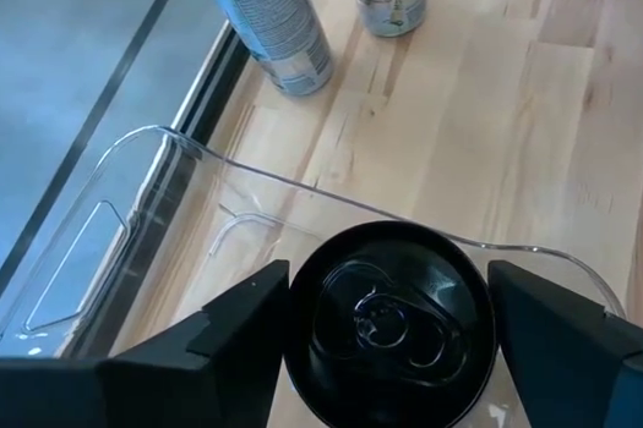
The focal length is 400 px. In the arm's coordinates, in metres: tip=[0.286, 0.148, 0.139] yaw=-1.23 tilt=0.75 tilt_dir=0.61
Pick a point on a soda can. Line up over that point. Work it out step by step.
Soda can: at (391, 6)
Where the gripper would land: (396, 280)
Offset right in the picture ≈ -0.014 m
Offset up in the picture ≈ 0.227 m
Picture right, in the arm's axes = (cos(yaw), sin(yaw)) = (cos(-1.23), sin(-1.23)) = (0.334, -0.942)
Picture up, in the arm's axes = (-sin(yaw), cos(yaw)) = (0.942, 0.334)
Move = offset right × picture right + offset up × picture up = -0.014 × (0.334, -0.942) + 0.227 × (0.942, 0.334) = (0.209, 0.089) m
Goal = tip + move = (0.286, 0.148) + (0.209, 0.089) = (0.495, 0.237) m
Length of the move = √(0.209² + 0.089²) = 0.227 m
Already lined up (within 0.02 m)? 0.227 ≥ 0.02, so no
